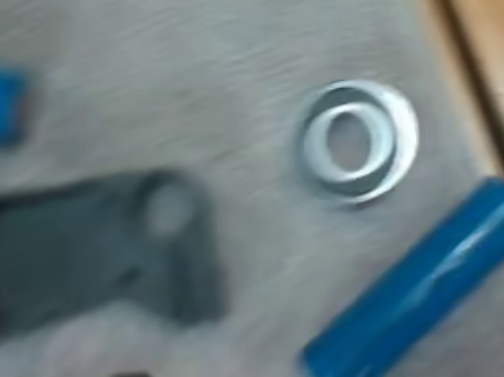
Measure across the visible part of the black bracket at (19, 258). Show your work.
Physical span: about 3.3 cm
Opposite edges: (9, 193), (30, 330)
Span in pixels = sqrt((30 - 9)^2 + (330 - 193)^2) = 139 px
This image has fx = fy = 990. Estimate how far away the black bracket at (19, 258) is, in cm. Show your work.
Distance from the camera = focal length * physical span / span in pixels = 990 * 3.3 / 139 = 23.5 cm
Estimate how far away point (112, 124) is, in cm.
24.7
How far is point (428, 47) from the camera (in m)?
0.249
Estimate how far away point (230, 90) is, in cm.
24.8
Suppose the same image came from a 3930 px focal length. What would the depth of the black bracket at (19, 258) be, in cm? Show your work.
Distance from the camera = focal length * physical span / span in pixels = 3930 * 3.3 / 139 = 93.3 cm
